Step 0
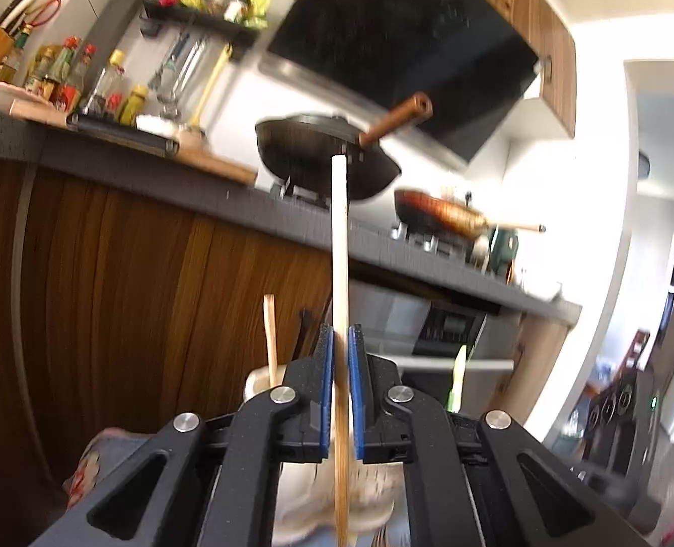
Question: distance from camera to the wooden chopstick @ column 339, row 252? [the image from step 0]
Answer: Approx. 12.9 cm

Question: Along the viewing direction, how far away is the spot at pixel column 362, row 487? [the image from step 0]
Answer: Approx. 21.0 cm

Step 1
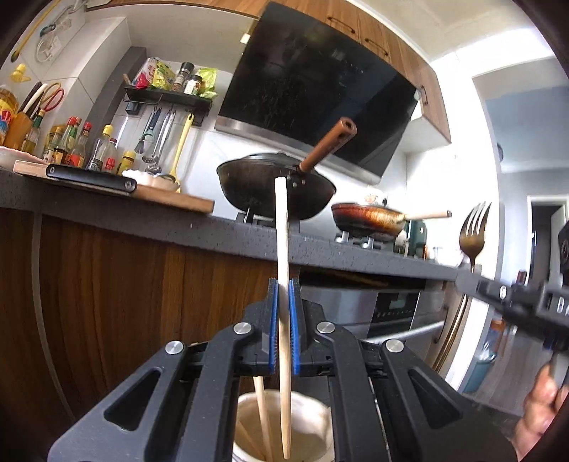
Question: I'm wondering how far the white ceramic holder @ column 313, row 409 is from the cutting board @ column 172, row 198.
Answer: Approx. 25.5 cm

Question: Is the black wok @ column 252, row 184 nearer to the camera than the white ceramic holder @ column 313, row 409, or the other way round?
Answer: The white ceramic holder

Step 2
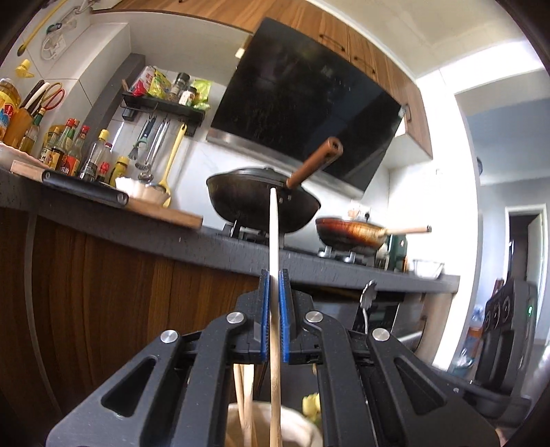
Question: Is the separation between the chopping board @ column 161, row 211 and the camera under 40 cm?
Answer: Yes

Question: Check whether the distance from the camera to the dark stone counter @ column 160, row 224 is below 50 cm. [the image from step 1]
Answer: Yes

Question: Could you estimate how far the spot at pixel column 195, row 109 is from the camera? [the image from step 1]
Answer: Approx. 75.3 cm

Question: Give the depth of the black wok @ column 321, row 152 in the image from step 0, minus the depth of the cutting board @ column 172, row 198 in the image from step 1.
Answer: 33.2 cm

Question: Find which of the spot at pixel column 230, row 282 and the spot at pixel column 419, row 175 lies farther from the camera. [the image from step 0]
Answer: The spot at pixel column 419, row 175

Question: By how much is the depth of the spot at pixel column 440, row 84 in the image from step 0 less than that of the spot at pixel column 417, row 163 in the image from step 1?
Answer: 34.0 cm

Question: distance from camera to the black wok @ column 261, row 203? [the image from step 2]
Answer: Approx. 52.4 cm

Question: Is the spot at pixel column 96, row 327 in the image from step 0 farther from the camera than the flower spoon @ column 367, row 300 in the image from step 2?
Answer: Yes

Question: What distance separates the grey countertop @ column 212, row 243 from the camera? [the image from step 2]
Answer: Approx. 28.6 cm

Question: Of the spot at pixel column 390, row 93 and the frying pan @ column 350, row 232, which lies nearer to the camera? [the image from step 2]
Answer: The frying pan @ column 350, row 232

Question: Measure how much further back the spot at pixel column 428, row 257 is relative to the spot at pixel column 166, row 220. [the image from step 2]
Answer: Approx. 72.3 cm

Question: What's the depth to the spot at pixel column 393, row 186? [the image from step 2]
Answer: Approx. 132.1 cm

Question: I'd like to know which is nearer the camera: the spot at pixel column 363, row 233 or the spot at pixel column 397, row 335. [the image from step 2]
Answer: The spot at pixel column 397, row 335

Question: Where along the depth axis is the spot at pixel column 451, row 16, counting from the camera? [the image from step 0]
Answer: Approx. 69.2 cm

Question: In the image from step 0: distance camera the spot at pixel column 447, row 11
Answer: Approx. 67.8 cm

